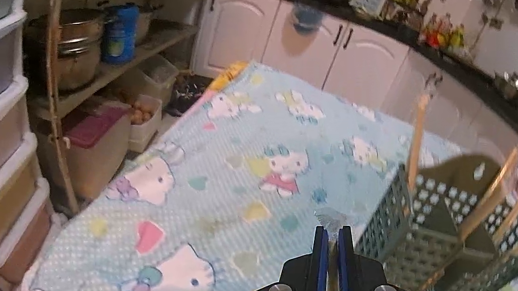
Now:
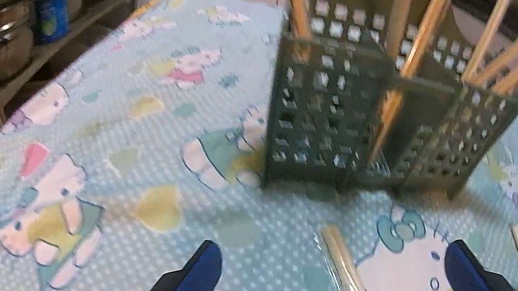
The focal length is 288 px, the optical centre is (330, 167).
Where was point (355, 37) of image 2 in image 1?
[434, 201]
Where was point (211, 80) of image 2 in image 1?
[305, 191]
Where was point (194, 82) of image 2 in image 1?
[291, 191]
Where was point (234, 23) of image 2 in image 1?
[311, 120]
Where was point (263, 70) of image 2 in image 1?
[344, 187]
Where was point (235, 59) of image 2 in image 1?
[320, 169]
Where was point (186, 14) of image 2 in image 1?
[267, 97]
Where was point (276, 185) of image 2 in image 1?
out of view
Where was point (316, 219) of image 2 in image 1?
out of view
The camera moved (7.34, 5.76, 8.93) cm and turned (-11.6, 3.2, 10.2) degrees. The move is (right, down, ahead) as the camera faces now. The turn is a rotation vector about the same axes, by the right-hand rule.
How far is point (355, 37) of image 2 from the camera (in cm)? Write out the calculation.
In image 1: (434, 201)
Lens distortion: too large to triangulate
Estimated depth: about 20.5 cm
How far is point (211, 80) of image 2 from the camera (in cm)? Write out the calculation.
In image 1: (305, 191)
Lens distortion: too large to triangulate
Estimated depth: about 27.9 cm
